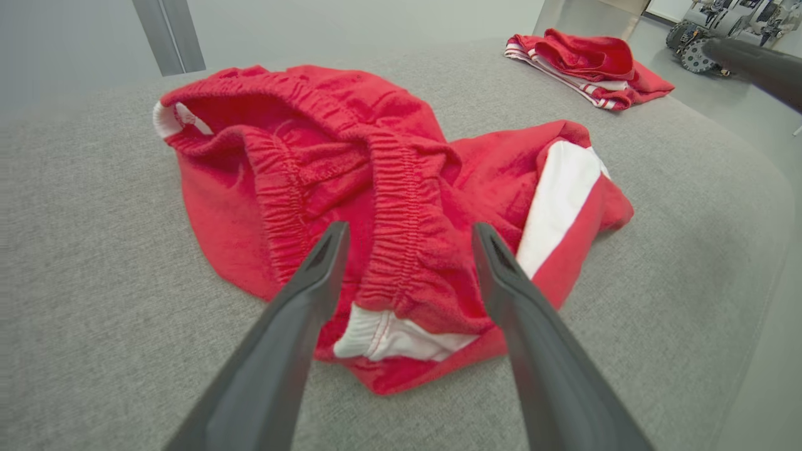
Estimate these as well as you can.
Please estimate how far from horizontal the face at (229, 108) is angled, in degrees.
83

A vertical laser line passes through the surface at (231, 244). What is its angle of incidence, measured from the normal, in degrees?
25

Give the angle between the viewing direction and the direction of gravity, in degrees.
39

